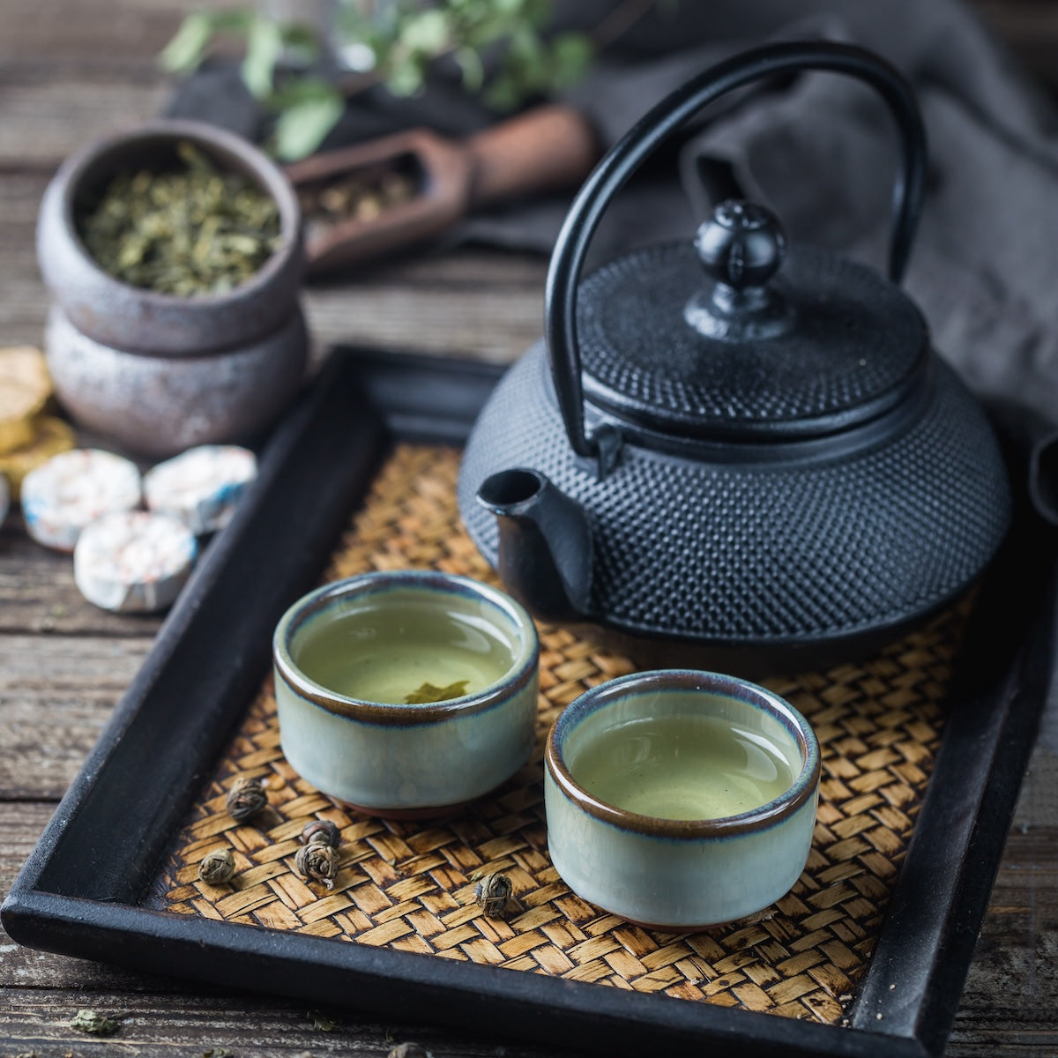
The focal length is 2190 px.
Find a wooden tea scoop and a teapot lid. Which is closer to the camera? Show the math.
Wooden tea scoop: at (433, 182), depth ≈ 91.4 cm
Teapot lid: at (745, 334), depth ≈ 63.3 cm
Compare the depths: 63.3 < 91.4
Closer to the camera: teapot lid
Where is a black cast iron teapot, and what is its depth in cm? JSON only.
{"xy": [739, 428], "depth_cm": 61.0}
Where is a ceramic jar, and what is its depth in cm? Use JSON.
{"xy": [170, 337], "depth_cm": 73.2}
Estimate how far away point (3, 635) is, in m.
0.696
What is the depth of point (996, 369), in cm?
76.8
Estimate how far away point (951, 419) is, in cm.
65.3
